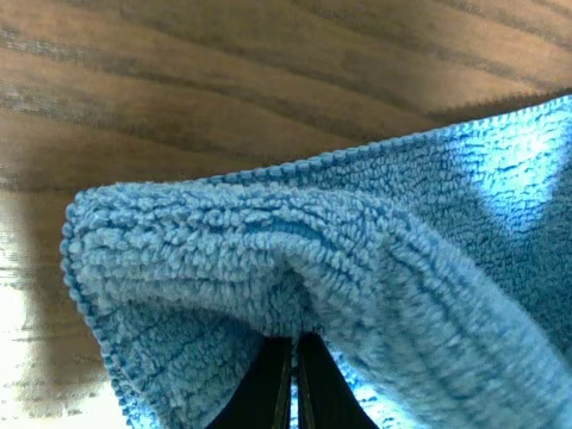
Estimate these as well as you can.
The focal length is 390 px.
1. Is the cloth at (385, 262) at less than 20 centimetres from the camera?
Yes
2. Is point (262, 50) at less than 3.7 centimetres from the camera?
No
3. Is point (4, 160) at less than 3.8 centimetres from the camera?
No
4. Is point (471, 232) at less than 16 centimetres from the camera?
Yes
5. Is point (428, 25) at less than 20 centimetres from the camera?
Yes
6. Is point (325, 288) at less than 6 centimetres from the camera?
No
